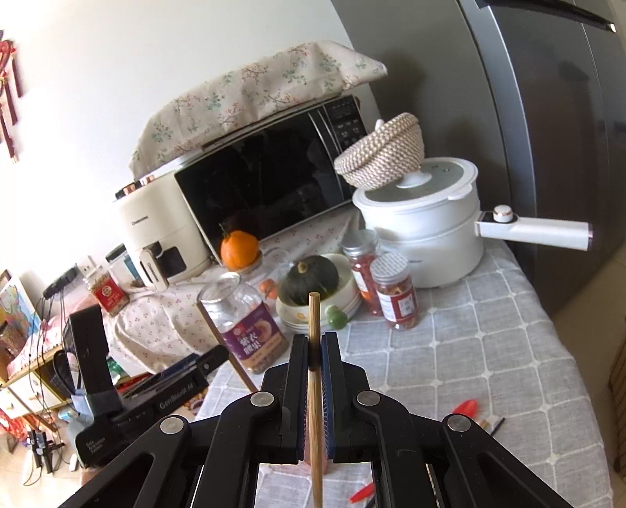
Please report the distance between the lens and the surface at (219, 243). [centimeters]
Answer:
67.7 cm.
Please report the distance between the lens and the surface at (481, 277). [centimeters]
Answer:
47.0 cm.
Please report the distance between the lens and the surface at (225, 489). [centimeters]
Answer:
4.5 cm.
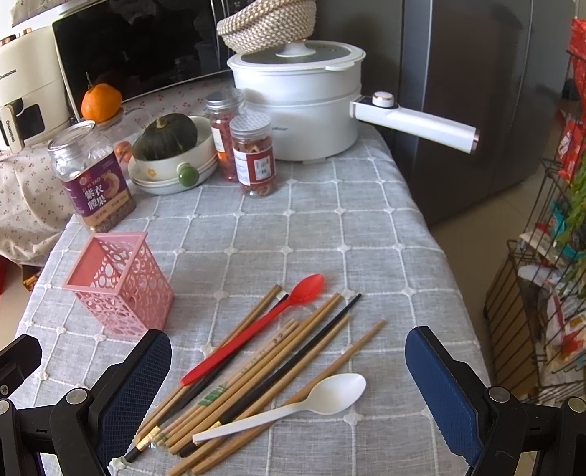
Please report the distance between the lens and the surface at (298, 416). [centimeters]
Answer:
24.6 cm.
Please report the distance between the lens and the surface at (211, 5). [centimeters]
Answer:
50.1 cm.
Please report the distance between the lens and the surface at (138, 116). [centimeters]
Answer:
56.3 cm.
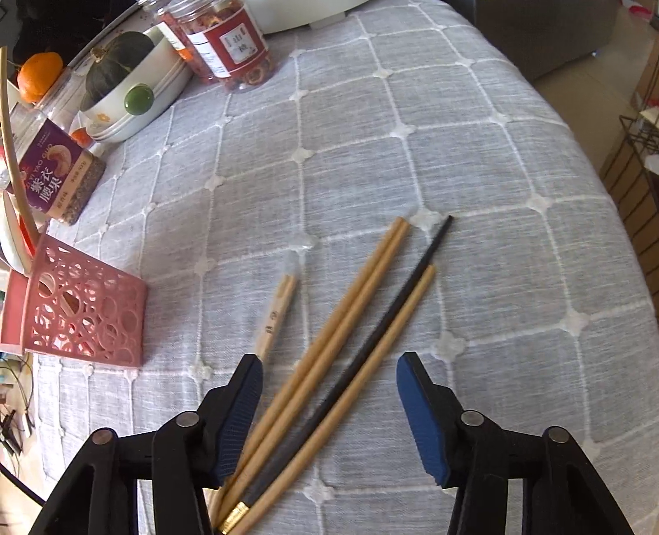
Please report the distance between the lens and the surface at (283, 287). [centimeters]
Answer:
17.0 cm.
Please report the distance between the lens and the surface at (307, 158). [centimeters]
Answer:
20.1 cm.
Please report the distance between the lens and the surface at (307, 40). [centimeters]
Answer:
25.1 cm.
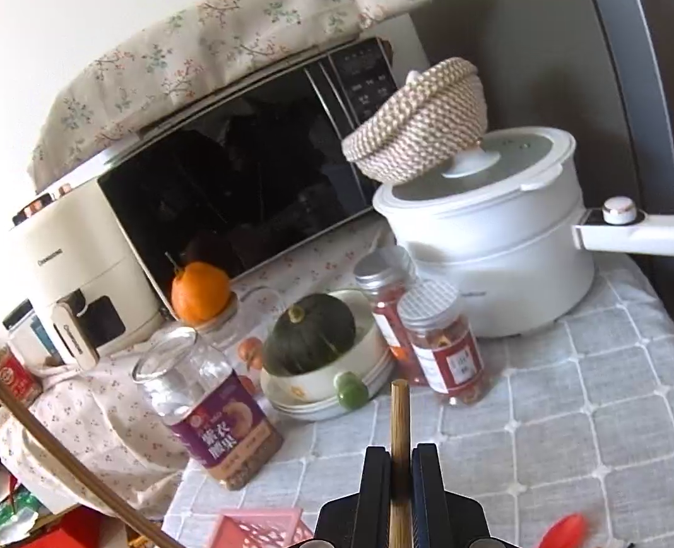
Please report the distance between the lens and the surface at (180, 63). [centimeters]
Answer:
56.8 cm.
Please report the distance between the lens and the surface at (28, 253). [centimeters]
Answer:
67.0 cm.
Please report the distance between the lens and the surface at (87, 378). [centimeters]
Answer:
73.1 cm.
